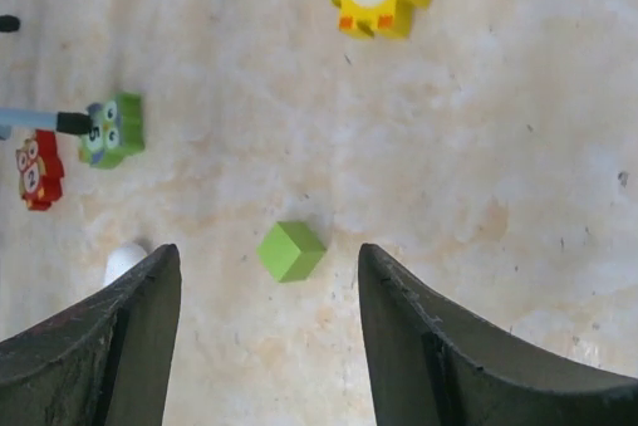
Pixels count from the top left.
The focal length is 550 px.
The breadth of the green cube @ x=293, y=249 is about 34 mm.
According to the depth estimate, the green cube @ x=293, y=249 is 303 mm from the camera.
